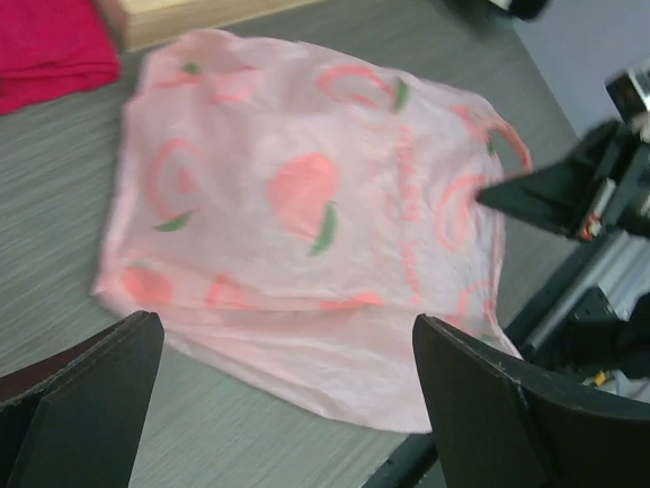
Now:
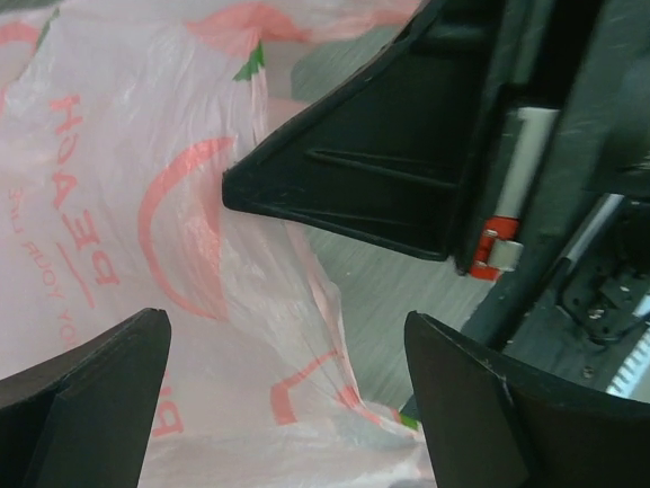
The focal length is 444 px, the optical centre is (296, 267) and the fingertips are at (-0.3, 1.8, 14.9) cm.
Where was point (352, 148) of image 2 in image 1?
[538, 189]
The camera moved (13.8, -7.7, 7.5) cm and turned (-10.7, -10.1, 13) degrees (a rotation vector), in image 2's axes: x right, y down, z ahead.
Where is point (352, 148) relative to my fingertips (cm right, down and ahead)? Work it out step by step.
Match in image 1: (538, 189)
Lens distortion: small
Corrected for the turn = (538, 189) rotated by (10.7, 10.1, -13) degrees = (633, 9)
Shift in x = 633 - 352 = 281 px
Pixels from centre = 633 - 296 = 337 px
Depth = (focal length * move right - pixels from centre * move ahead) / shift = (444 * 13.8 - 337 * 7.5) / 281 = (6127.2 - 2527.5) / 281 = 3599.7 / 281 = 12.8 cm
Right of the camera = (x - centre x) * depth / focal length = (352 - 296) * 12.8 / 444 = 1.6 cm
Down from the camera = (y - centre y) * depth / focal length = (148 - 267) * 12.8 / 444 = -3.4 cm
From the fingertips = (right, down, depth) - fingertips = (1.6, -3.4, 12.8) - (-0.3, 1.8, 14.9) = (1.9, -5.2, -2.1) cm
Is that point where the fingertips would close? no
